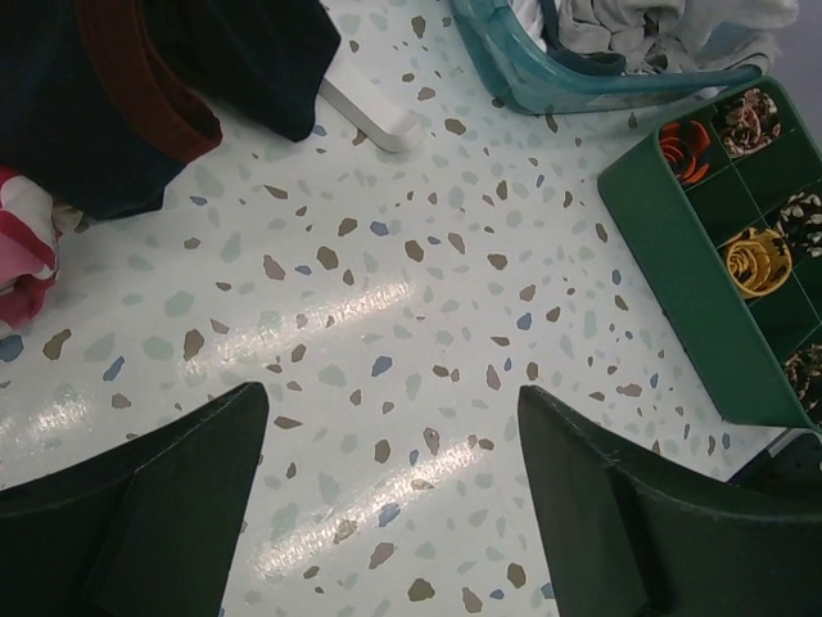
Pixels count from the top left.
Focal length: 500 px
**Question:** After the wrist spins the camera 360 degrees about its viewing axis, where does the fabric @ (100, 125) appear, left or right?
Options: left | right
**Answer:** left

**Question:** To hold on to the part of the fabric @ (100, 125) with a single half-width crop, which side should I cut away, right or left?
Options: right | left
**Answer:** right

